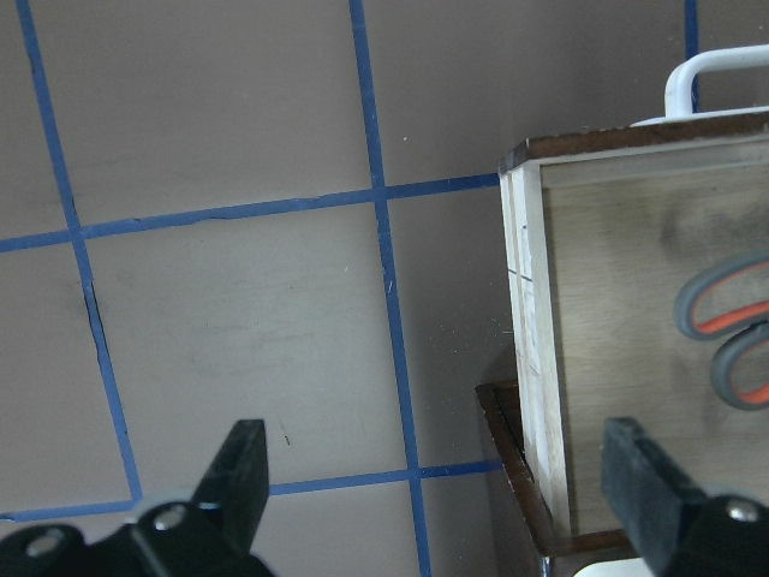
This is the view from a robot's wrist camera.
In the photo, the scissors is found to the right of the gripper.
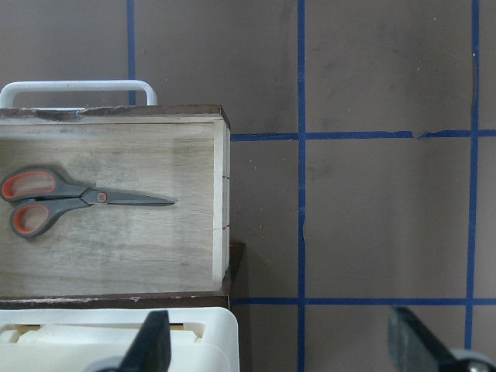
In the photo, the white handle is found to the left of the gripper.
